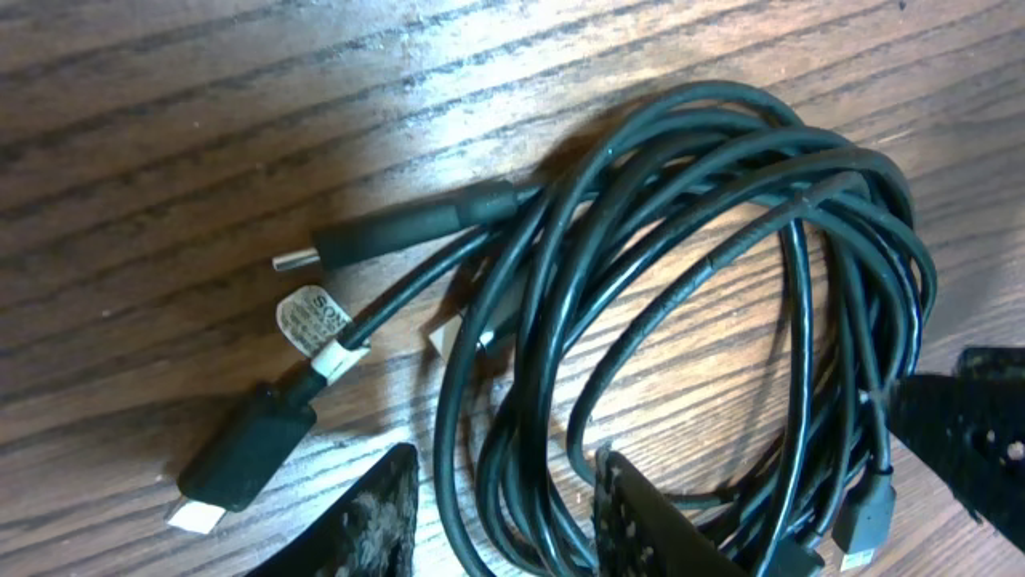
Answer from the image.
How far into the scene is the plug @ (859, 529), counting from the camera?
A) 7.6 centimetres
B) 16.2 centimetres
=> B) 16.2 centimetres
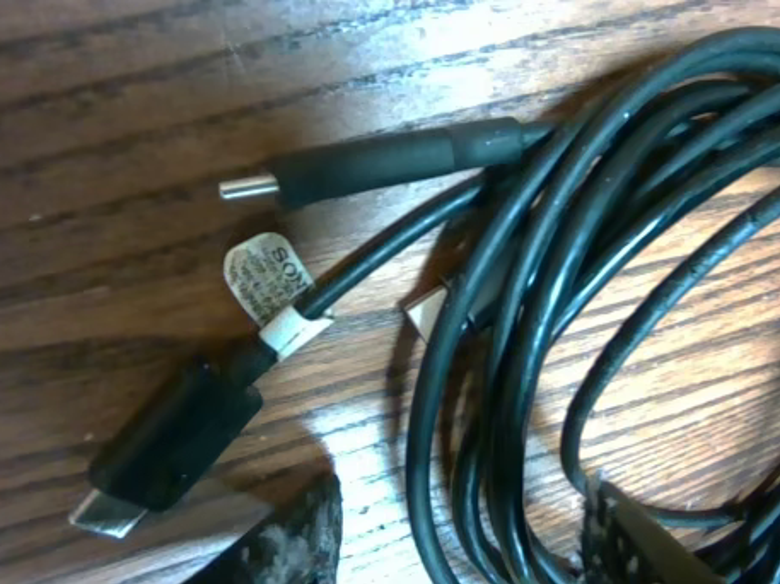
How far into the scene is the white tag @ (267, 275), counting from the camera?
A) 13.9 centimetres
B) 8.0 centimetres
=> B) 8.0 centimetres
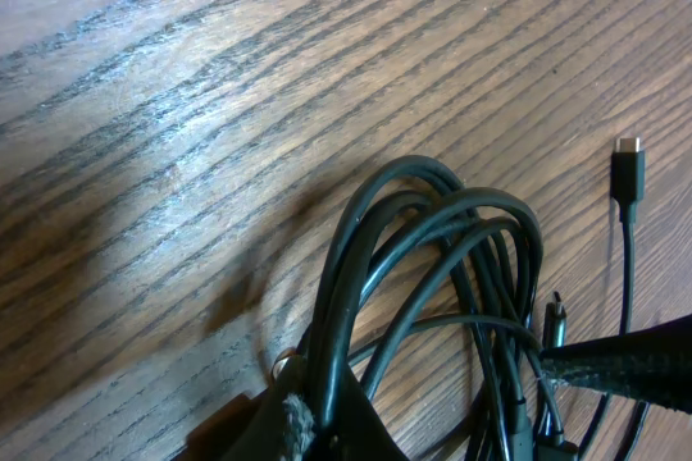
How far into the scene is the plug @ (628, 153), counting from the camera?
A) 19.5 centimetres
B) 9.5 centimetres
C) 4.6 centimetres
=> A) 19.5 centimetres
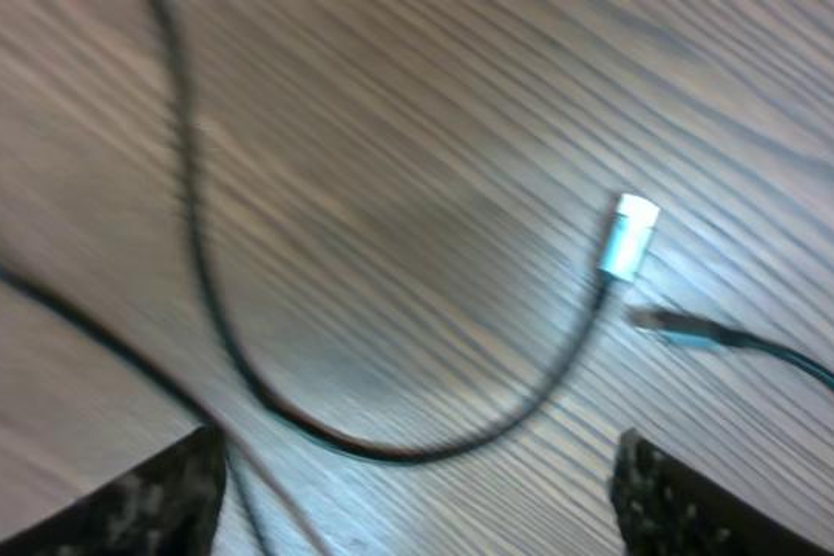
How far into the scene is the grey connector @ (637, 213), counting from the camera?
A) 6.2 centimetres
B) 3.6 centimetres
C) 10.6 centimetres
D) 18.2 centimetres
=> D) 18.2 centimetres
